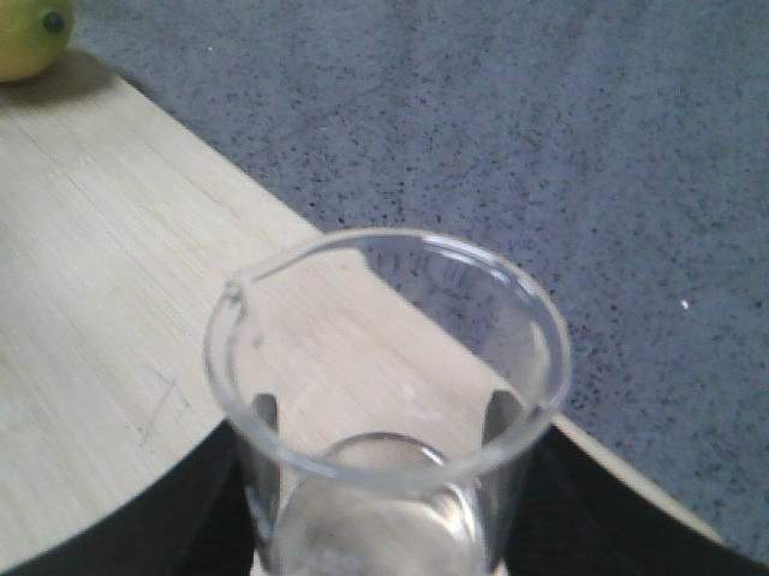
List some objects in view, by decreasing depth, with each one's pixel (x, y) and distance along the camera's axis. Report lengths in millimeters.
1. yellow lemon: [34, 34], 234 mm
2. wooden cutting board: [121, 232], 203 mm

